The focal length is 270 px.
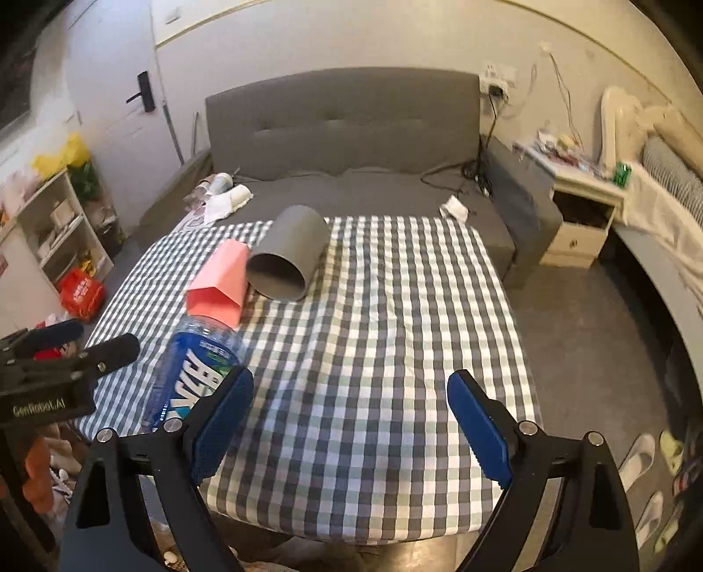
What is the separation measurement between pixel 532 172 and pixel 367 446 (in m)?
1.153

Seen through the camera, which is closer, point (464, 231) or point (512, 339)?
point (512, 339)

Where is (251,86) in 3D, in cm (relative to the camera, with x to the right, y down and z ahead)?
(-40.8, -85.4, 81.0)

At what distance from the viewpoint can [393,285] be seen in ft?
0.992

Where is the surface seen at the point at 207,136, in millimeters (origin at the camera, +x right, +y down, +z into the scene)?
(-710, -786, 1029)

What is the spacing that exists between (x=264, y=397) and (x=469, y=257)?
0.291m

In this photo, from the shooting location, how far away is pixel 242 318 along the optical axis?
0.934 ft

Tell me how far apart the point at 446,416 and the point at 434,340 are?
7.7 centimetres

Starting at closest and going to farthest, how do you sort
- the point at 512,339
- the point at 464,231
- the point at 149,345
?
the point at 512,339 < the point at 149,345 < the point at 464,231

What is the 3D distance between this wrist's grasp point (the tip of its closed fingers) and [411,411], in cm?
10.7

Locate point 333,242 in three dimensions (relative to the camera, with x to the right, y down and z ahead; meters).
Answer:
(-0.024, -0.071, 0.357)

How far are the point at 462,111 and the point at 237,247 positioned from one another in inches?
39.19

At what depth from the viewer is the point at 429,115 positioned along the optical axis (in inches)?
32.80

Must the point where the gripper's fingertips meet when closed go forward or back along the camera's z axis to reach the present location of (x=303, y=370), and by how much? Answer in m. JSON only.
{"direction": "forward", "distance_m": 0.101}

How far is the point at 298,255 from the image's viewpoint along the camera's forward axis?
10.36 inches

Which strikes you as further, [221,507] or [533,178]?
[533,178]

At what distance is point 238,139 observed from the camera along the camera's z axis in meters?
0.956

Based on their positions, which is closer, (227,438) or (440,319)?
(227,438)

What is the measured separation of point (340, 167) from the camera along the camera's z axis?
1.008m

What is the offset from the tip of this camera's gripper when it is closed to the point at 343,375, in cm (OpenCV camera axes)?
(-0.8, 3.4, 10.4)

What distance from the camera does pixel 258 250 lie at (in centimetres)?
25.8

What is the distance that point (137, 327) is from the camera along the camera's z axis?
28.5cm

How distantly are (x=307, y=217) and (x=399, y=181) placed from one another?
0.758 m

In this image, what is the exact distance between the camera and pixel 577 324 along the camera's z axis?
2.609 ft

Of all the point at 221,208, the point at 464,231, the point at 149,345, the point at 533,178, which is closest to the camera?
the point at 149,345

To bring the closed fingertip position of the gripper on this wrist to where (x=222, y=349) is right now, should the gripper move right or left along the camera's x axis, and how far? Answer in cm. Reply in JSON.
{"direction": "left", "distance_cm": 10.6}

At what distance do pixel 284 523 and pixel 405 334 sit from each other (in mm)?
201
